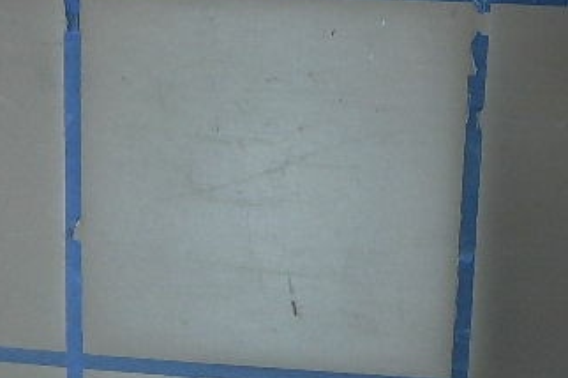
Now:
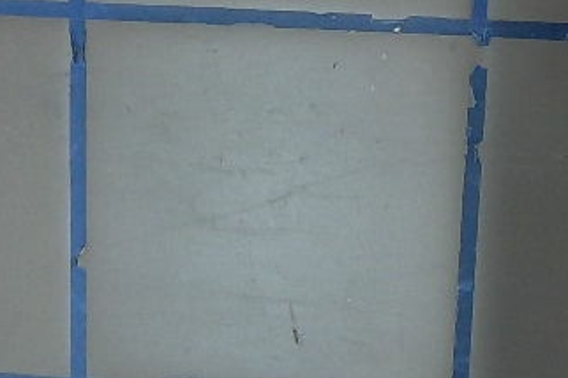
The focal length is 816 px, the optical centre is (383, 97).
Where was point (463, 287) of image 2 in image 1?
[463, 258]
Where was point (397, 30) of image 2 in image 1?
out of view
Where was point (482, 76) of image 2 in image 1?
[483, 43]
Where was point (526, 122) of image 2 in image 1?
[527, 90]
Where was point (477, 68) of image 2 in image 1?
[477, 34]
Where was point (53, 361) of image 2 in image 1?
[49, 334]
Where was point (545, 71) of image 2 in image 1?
[547, 38]
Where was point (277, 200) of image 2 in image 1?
[275, 170]
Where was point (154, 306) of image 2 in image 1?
[150, 278]
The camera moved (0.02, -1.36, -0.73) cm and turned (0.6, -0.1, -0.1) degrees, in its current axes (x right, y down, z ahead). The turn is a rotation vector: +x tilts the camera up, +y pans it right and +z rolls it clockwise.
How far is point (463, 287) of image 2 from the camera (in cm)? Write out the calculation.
Match in image 1: (463, 258)
Lens distortion: small
Without the rotation = (463, 258) rotated by (-0.6, 0.1, 0.1) degrees = (464, 267)
Disparity in y = 267 - 287 = -20 px
Pixels from centre = 267 - 97 = 170 px
Depth = (focal length · move down - pixels from centre · move ahead) / disparity = (816 · (-1.36) - 170 · (-0.73)) / (-20) = (-1109.76 - (-124.1)) / (-20) = -985.66 / (-20) = 49.3 cm
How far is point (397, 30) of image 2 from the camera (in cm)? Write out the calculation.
Match in image 1: out of view, so can't triangulate
Depth ≈ 47.4 cm
